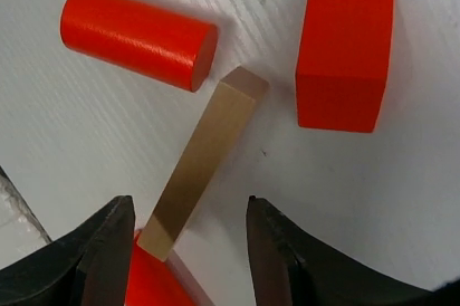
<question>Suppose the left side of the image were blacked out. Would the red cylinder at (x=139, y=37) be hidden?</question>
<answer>Yes.</answer>
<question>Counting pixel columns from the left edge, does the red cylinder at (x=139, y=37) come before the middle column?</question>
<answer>Yes.</answer>
